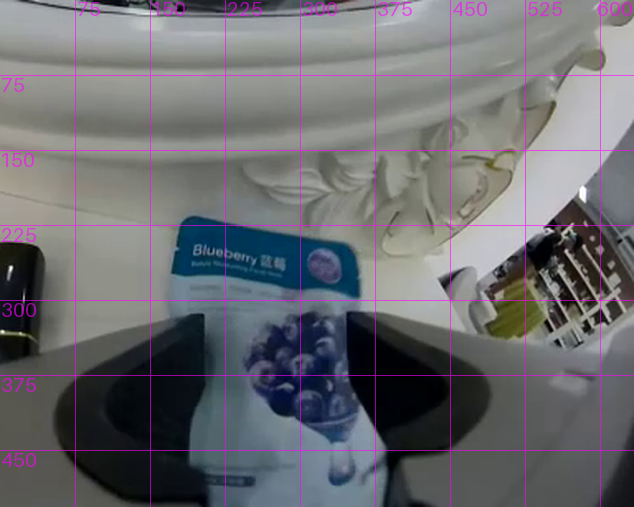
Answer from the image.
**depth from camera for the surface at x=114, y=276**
105 millimetres

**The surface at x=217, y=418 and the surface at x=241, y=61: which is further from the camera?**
the surface at x=217, y=418

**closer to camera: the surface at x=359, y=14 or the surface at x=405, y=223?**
the surface at x=359, y=14

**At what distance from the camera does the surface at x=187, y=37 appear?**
50 millimetres

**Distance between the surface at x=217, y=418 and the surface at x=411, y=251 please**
202 millimetres

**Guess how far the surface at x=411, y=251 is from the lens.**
235 millimetres

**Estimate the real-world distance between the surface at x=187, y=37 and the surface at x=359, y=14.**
71 millimetres

